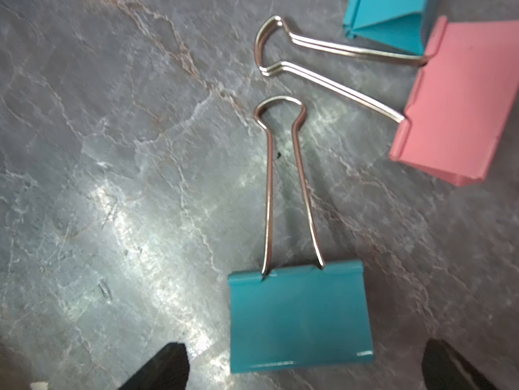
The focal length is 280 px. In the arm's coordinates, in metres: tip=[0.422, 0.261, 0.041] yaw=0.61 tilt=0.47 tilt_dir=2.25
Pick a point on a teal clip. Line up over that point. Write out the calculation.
Teal clip: at (299, 301)
Where the gripper would land: (303, 356)
Gap right in the image: about -0.002 m
Gap up in the image: about 0.017 m
Image right, in the arm's axes = (cos(yaw), sin(yaw)) = (cos(0.61), sin(0.61)) = (0.820, 0.573)
Image up, in the arm's axes = (-sin(yaw), cos(yaw)) = (-0.573, 0.820)
Move = gap right * image right + gap up * image up = -0.002 * (0.820, 0.573) + 0.017 * (-0.573, 0.820) = (-0.011, 0.013) m
New position = tip + move = (0.422, 0.261) + (-0.011, 0.013) = (0.411, 0.274) m
Length of the move = sqrt((-0.011)^2 + 0.013^2) = 0.017 m
Lined up before the move (within 0.02 m)? 0.017 < 0.02, so yes
